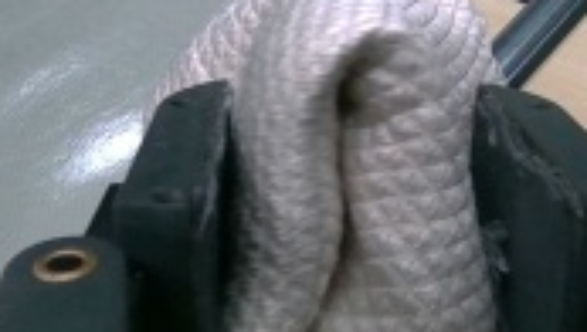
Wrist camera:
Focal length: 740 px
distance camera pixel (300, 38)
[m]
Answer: 0.087 m
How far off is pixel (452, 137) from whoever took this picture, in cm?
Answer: 9.1 cm
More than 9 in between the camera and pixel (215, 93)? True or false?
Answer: false
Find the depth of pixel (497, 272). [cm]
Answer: 8.7 cm
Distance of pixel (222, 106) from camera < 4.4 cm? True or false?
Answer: false
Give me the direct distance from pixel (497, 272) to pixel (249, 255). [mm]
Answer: 29 mm
